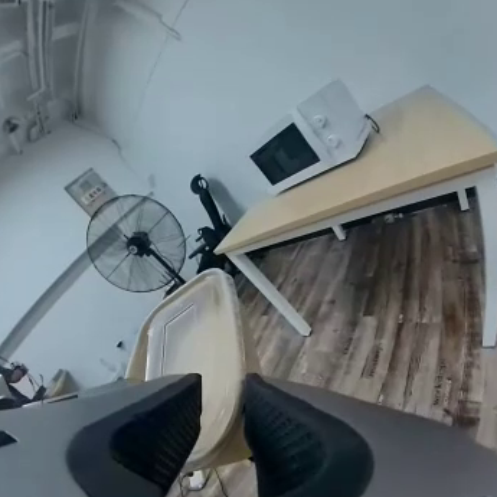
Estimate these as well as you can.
Question: Ignore everything else; how wide is the fan, in meters?
Answer: 0.81 meters

Question: What distance is the fan from the camera at, in meters?
Answer: 1.75 meters

